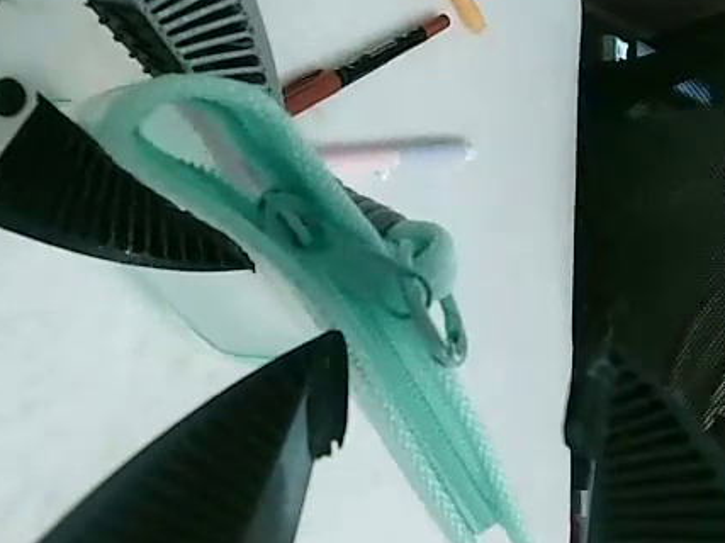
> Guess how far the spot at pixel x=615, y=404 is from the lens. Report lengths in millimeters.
112
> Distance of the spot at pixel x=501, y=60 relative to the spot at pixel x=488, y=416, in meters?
0.225
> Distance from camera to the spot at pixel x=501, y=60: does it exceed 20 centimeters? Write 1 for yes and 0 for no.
1
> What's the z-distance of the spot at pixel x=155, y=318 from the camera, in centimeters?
32.8
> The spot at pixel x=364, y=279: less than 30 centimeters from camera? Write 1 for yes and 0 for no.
1
